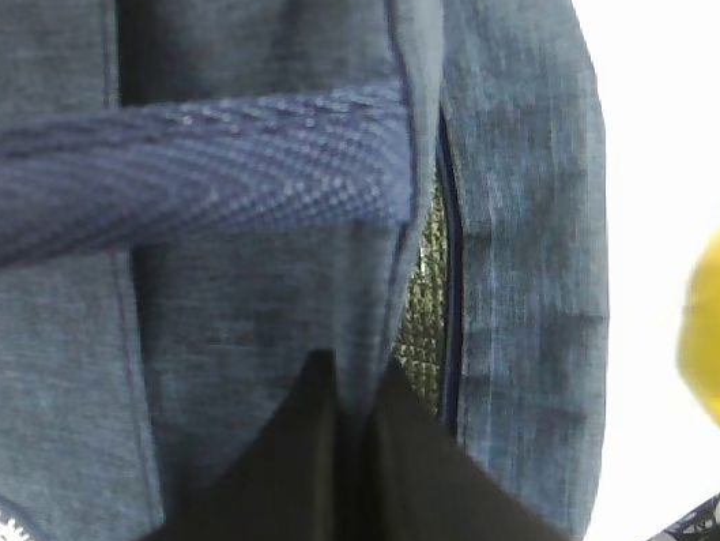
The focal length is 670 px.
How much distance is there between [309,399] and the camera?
3.83 inches

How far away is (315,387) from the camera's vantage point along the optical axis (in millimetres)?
101

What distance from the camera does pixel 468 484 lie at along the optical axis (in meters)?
0.08

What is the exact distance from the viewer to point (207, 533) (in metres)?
0.07

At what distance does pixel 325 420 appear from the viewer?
92 millimetres

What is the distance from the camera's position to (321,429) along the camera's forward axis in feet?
0.29

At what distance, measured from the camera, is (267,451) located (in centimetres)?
8.4

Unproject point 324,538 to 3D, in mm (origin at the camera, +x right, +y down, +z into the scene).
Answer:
(-3, 26, 66)

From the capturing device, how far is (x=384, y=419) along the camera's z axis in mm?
93

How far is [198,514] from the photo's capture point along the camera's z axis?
69 millimetres
